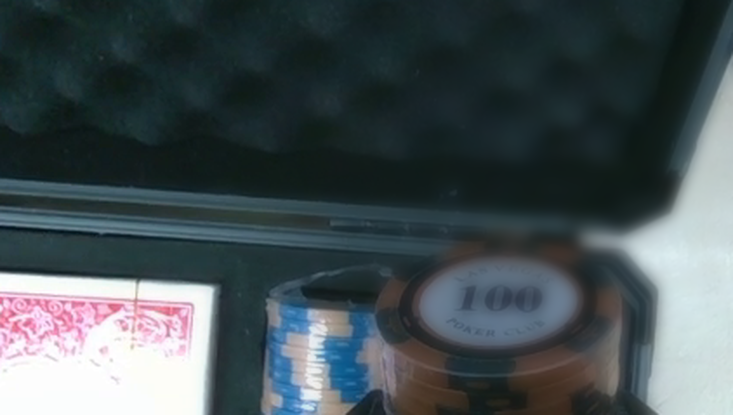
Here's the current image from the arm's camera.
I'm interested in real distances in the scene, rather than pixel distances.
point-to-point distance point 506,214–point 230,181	8 centimetres.
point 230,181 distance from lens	21 centimetres.
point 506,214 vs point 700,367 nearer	Point 506,214.
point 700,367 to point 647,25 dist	14 centimetres.
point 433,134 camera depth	21 centimetres.
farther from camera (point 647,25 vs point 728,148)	Point 728,148.
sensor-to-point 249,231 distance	22 centimetres.
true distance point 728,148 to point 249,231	17 centimetres.
